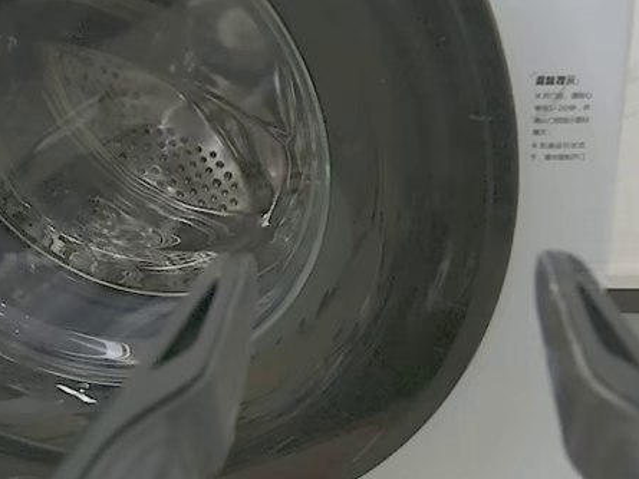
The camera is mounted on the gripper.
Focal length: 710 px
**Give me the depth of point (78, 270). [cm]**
51.1

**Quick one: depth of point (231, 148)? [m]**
0.458

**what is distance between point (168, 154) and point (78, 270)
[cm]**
11.2

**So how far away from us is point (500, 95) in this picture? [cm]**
32.4

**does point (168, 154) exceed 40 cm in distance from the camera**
Yep.

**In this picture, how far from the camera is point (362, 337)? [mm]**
407

